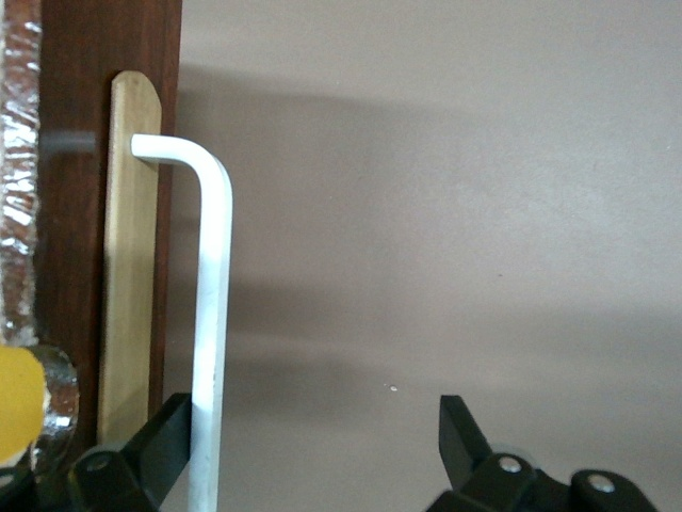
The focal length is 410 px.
Operator: What's the left-right separation from the fingertips to the white handle?
Robot: 4.8cm left
